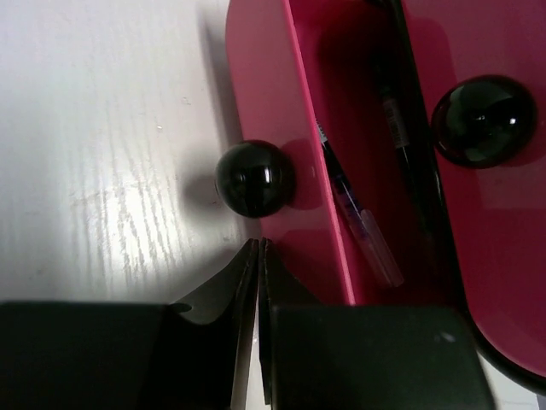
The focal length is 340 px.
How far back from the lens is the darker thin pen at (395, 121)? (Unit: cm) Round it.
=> 18 cm
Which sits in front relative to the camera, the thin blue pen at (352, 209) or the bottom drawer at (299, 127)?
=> The bottom drawer
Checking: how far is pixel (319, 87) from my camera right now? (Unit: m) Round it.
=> 0.18 m
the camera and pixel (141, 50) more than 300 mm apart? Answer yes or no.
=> No
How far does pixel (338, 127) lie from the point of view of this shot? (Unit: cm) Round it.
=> 19 cm
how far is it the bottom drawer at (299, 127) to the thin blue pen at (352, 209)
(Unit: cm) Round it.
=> 7 cm
